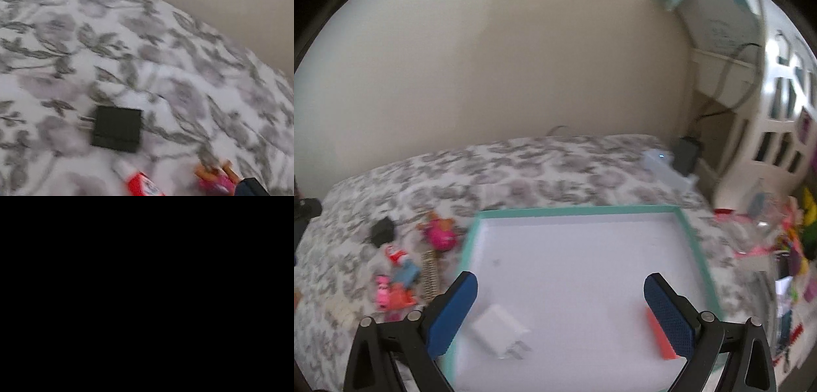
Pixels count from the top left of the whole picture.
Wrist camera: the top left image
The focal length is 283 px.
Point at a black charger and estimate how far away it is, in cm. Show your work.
Position in the image: (116, 128)
Endpoints: (92, 125), (141, 132)
Size in pixels = √((141 − 92)² + (132 − 125)²) = 49 px
Real size ≈ 5.1 cm
Distance from the camera = focal length × real size ÷ size in pixels = 283 × 5.1 ÷ 49 = 29.5 cm
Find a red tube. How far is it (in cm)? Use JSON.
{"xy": [148, 195], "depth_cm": 25.7}
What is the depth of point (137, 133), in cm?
28.6
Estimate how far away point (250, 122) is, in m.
0.359
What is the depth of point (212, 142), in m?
0.330
